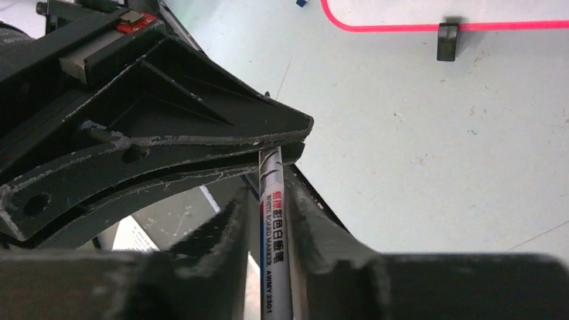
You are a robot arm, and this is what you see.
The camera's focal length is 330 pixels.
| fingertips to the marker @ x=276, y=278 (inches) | 2.0 |
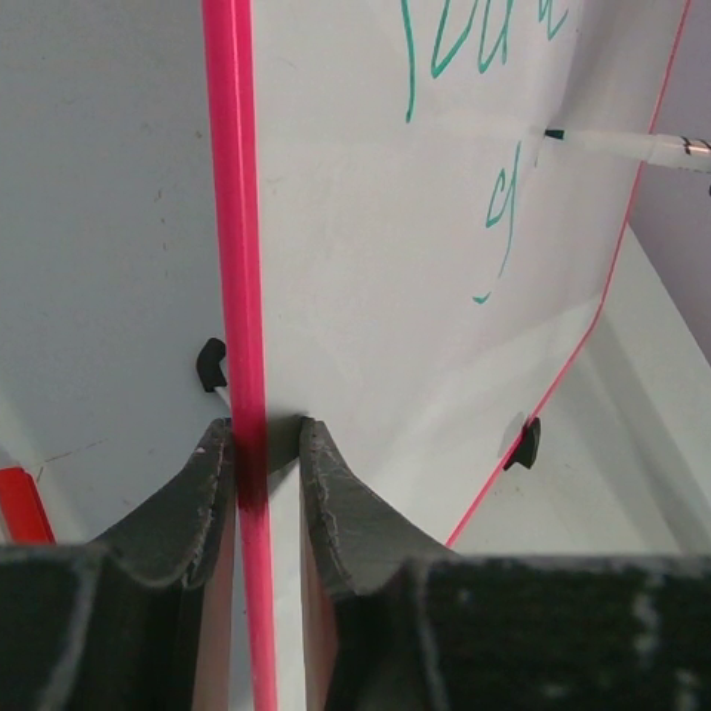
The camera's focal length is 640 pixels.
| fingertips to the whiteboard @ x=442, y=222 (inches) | 3.0 |
